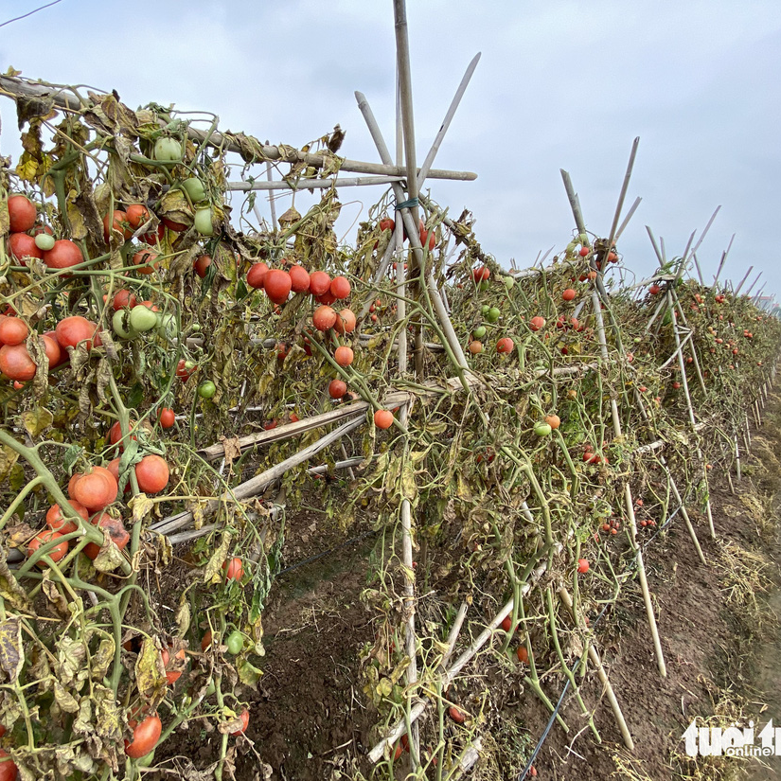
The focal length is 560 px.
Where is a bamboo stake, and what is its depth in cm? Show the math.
Position in the image: (599, 674)
Edges: (562, 586), (633, 749)
Span in pixels = √((633 - 562)² + (749 - 586)²) = 178 px
Physical span ≈ 55.0 cm
Distance = focal length · physical span / span in pixels = 560 · 55.0 / 178 = 173.0 cm
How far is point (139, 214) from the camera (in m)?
0.921
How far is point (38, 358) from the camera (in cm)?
81.4
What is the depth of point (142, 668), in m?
0.840
